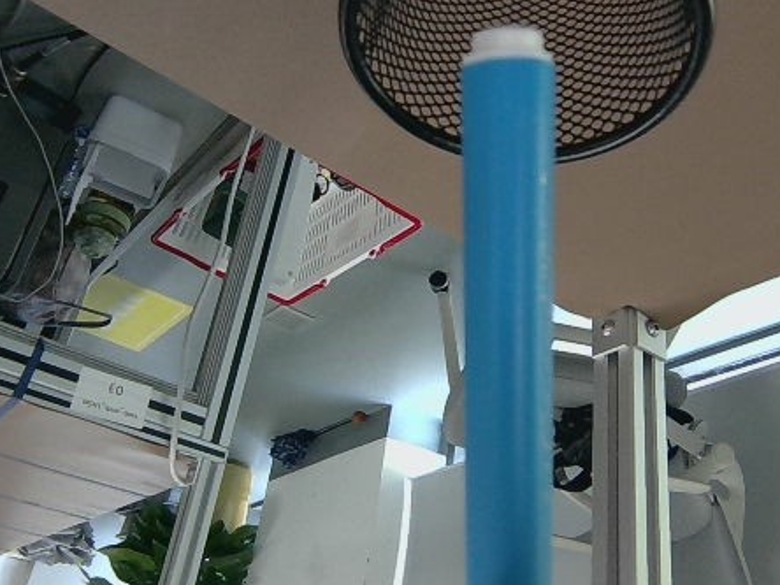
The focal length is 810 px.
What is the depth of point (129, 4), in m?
0.325
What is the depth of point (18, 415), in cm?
88.5
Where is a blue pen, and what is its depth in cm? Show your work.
Pixel: (506, 334)
Opposite edges: (466, 364), (552, 364)
Span in the image = 552 - 466 = 86 px
Actual span: about 1.2 cm
Distance = focal length * actual span / span in the image = 810 * 1.2 / 86 = 11.3 cm
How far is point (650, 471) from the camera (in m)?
0.448
